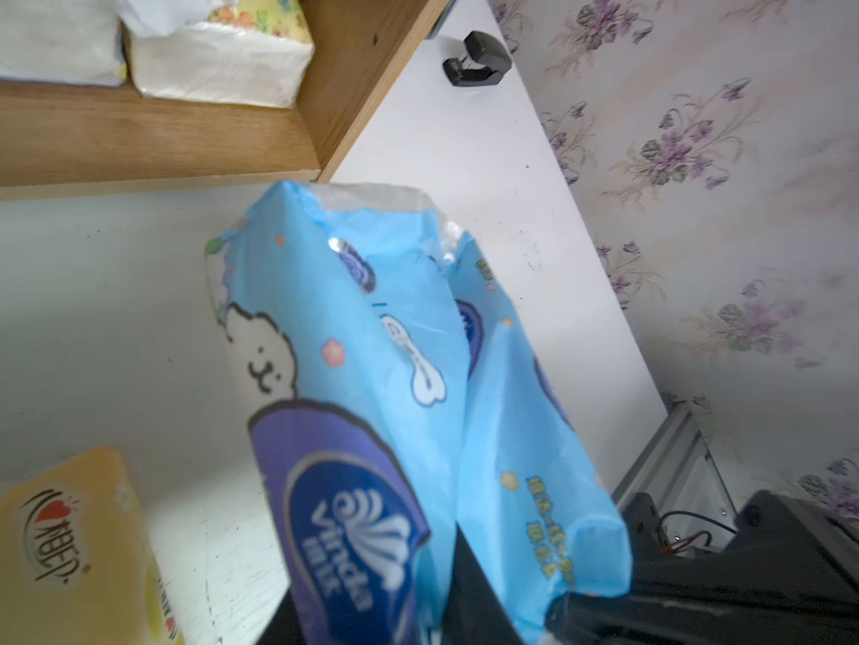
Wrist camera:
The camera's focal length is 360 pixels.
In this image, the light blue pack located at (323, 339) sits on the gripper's left.
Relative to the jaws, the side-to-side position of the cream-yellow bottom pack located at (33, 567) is 111mm to the left.
